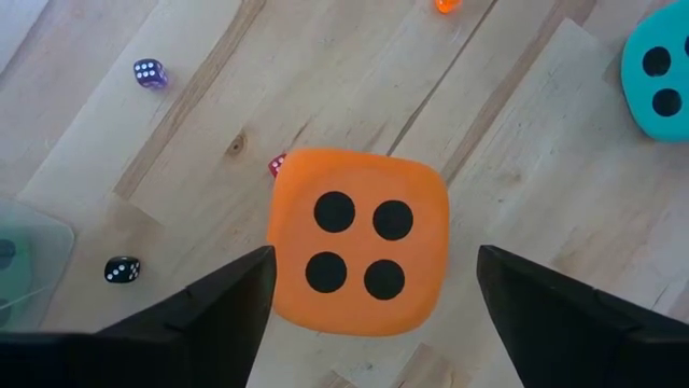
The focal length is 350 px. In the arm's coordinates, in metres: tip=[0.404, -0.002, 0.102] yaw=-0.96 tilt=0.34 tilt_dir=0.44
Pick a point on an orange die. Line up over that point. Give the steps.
Orange die: at (360, 230)
Spot straight below the gripper: (366, 241)
Error right in the image ~ -0.002 m
Error up in the image ~ 0.005 m
Image right, in the arm's axes = (cos(yaw), sin(yaw)) = (cos(-0.96), sin(-0.96)) = (0.574, -0.819)
Image up, in the arm's axes = (-sin(yaw), cos(yaw)) = (0.819, 0.574)
Move = error right * image right + error up * image up = -0.002 * (0.574, -0.819) + 0.005 * (0.819, 0.574) = (0.003, 0.005) m
Target = tip + move = (0.404, -0.002) + (0.003, 0.005) = (0.407, 0.003) m
Distance to move = sqrt(0.003**2 + 0.005**2) = 0.006 m
Lined up before moving (within 0.02 m)? 0.006 < 0.02, so yes
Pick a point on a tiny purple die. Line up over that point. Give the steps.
Tiny purple die: at (149, 71)
Spot straight below the gripper: (366, 241)
Error right in the image ~ -0.122 m
Error up in the image ~ 0.093 m
Image right, in the arm's axes = (cos(yaw), sin(yaw)) = (cos(-0.96), sin(-0.96)) = (0.574, -0.819)
Image up, in the arm's axes = (-sin(yaw), cos(yaw)) = (0.819, 0.574)
Move = error right * image right + error up * image up = -0.122 * (0.574, -0.819) + 0.093 * (0.819, 0.574) = (0.006, 0.153) m
Target = tip + move = (0.404, -0.002) + (0.006, 0.153) = (0.410, 0.151) m
Distance to move = sqrt(0.006**2 + 0.153**2) = 0.153 m
Lined up before moving (within 0.02 m)? 0.153 >= 0.02, so no
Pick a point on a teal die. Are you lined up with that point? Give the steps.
Teal die: at (657, 49)
Spot straight below the gripper: (366, 241)
Error right in the image ~ 0.179 m
Error up in the image ~ 0.106 m
Image right, in the arm's axes = (cos(yaw), sin(yaw)) = (cos(-0.96), sin(-0.96)) = (0.574, -0.819)
Image up, in the arm's axes = (-sin(yaw), cos(yaw)) = (0.819, 0.574)
Move = error right * image right + error up * image up = 0.179 * (0.574, -0.819) + 0.106 * (0.819, 0.574) = (0.190, -0.086) m
Target = tip + move = (0.404, -0.002) + (0.190, -0.086) = (0.594, -0.088) m
Distance to move = sqrt(0.190**2 + (-0.086)**2) = 0.209 m
Lined up (within 0.02 m)? 0.209 >= 0.02, so no
